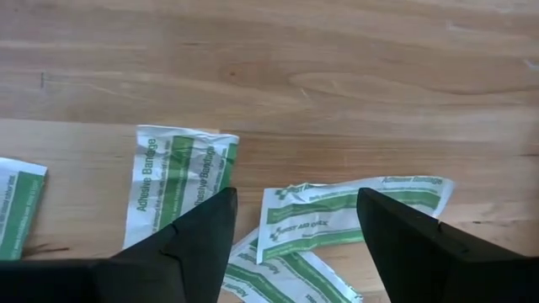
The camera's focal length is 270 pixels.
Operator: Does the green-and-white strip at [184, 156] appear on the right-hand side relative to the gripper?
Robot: No.
